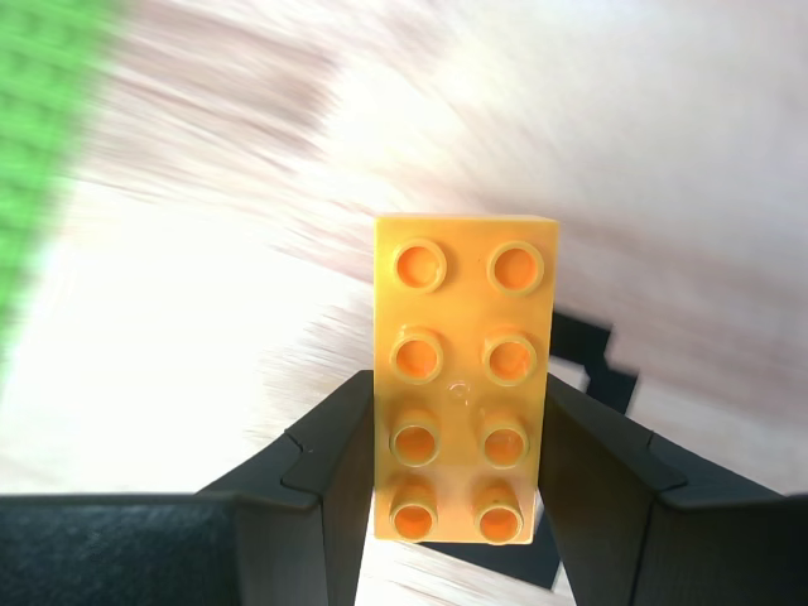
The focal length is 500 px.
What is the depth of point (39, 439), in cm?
20.1
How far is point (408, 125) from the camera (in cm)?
18.9
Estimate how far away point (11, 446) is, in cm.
20.2
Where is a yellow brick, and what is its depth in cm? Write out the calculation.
Position in the image: (463, 380)
Edge pixels: (374, 378), (546, 381)
Size in the image = √((546 - 374)² + (381 - 378)²) = 172 px
True size ≈ 3.3 cm
Depth = focal length × true size / size in the image = 500 × 3.3 / 172 = 9.6 cm
